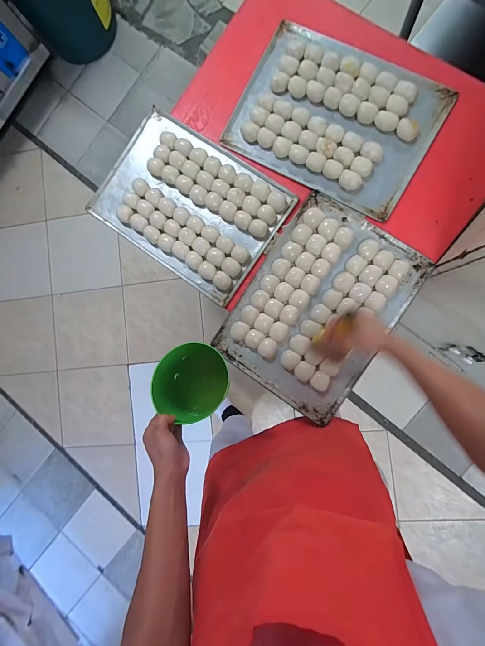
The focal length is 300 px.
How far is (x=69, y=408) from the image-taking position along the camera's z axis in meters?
1.557

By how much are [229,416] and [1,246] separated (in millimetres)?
1507

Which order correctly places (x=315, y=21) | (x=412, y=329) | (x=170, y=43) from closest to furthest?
(x=315, y=21) < (x=412, y=329) < (x=170, y=43)

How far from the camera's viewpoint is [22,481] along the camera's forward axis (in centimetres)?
159.4

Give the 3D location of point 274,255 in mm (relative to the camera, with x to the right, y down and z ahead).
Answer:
(77, -163, 718)

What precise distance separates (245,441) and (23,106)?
2000mm

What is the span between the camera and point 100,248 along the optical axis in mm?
1507

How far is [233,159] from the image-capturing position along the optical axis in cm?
74.0

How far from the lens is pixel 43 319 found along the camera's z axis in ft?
5.056

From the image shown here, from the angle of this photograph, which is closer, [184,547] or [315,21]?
[184,547]

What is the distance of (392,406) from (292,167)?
1139 millimetres

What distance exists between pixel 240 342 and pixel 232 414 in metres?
0.719

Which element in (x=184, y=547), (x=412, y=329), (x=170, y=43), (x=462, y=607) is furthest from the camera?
(x=170, y=43)

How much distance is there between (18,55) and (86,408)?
1673 mm

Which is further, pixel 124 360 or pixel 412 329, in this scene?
pixel 124 360

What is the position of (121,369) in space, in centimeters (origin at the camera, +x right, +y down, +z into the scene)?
(-61.0, 23.7, 151.2)

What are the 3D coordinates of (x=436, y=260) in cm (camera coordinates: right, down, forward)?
(44.0, -14.2, 68.0)

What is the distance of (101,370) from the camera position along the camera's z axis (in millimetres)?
1529

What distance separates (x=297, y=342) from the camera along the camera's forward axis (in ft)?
2.292

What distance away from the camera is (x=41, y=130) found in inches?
62.00

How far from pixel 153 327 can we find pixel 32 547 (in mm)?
1341

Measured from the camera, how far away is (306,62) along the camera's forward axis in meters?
0.712

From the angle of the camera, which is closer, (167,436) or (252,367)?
(167,436)
